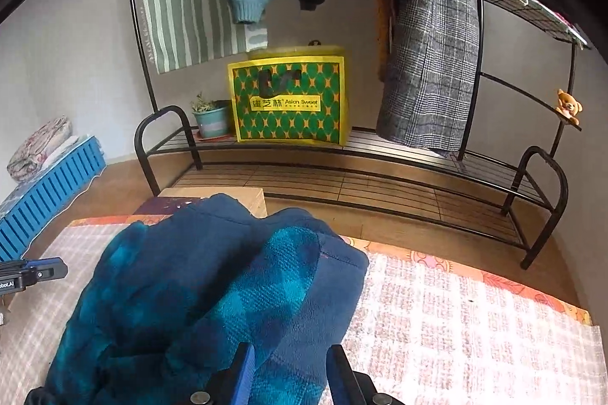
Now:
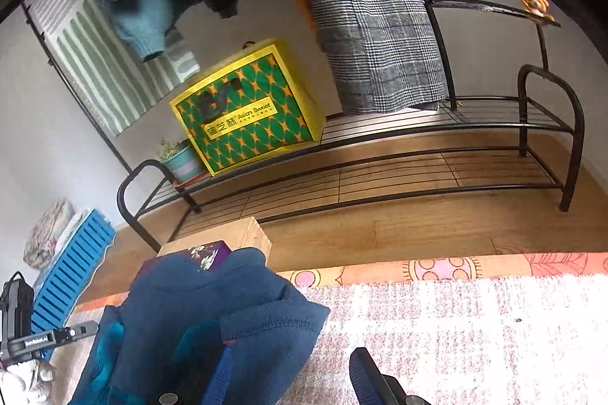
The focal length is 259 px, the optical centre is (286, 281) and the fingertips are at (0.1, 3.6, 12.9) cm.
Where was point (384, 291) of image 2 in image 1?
[395, 262]
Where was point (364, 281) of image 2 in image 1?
[383, 253]
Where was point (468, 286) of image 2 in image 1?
[443, 274]
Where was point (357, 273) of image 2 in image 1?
[378, 247]
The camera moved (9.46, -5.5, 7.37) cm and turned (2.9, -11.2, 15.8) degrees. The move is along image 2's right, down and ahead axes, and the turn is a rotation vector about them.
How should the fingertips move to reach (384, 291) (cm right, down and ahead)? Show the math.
Same point in image 1: (395, 262)
Lens distortion: too large to triangulate
Depth by eye ≈ 17.0 cm
Right of the camera ≈ 6.8 cm
Down from the camera ≈ 0.7 cm
Offset = (right, down, depth) - fingertips = (6.8, 0.7, 17.0) - (0.1, 3.6, 12.9) = (6.7, -2.9, 4.1) cm
Between the fingers? no
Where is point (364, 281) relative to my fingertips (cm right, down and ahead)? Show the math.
Same point in image 1: (383, 253)
Lens distortion: too large to triangulate
Depth by eye ≈ 18.5 cm
Right of the camera = (x - centre x) × depth / focal length = (364 - 286) × 18.5 / 259 = 5.6 cm
Down from the camera = (y - centre y) × depth / focal length = (281 - 281) × 18.5 / 259 = 0.0 cm
Offset = (right, down, depth) - fingertips = (5.6, 0.0, 18.5) - (0.1, 3.6, 12.9) = (5.5, -3.6, 5.6) cm
Between the fingers? no
